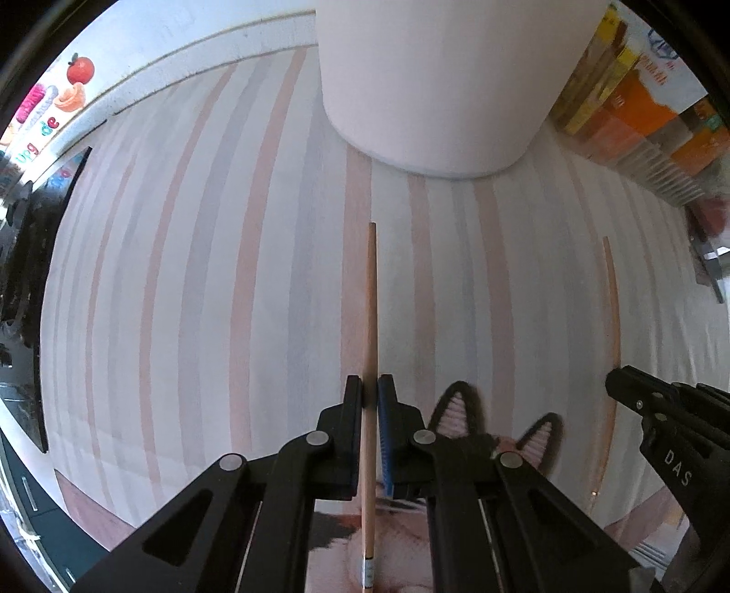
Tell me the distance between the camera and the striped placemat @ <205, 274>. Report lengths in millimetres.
164mm

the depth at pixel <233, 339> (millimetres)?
159mm

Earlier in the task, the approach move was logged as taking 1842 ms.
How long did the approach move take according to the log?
1842 ms

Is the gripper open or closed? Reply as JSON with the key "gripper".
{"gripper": "closed"}

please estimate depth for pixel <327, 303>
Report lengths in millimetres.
163mm

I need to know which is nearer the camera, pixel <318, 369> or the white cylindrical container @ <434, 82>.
the white cylindrical container @ <434, 82>

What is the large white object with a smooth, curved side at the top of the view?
It is a white cylindrical container.

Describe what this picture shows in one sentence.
A black gripper holds a thin wooden stick over a striped mat with a cartoon animal printed on it, with a white rounded container at the top and another thin stick lying to the right.

